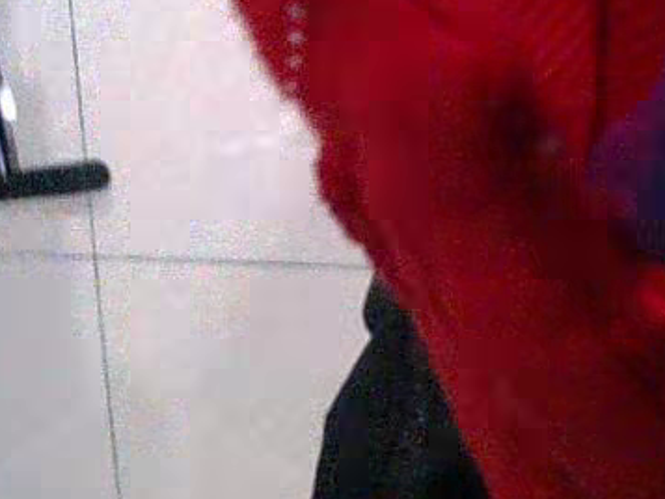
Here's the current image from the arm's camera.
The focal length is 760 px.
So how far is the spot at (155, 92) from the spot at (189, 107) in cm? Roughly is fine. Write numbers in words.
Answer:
Four centimetres.
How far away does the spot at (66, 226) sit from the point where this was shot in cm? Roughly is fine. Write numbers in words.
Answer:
Eighty-eight centimetres.
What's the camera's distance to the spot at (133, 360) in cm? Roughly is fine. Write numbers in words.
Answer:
Ninety-one centimetres.
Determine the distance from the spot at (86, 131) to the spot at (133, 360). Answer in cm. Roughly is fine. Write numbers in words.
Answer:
Twenty-six centimetres.
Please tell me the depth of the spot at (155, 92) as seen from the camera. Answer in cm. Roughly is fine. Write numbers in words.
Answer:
Eighty centimetres.
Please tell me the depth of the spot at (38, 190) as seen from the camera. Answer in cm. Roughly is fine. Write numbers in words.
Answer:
Eighty-seven centimetres.
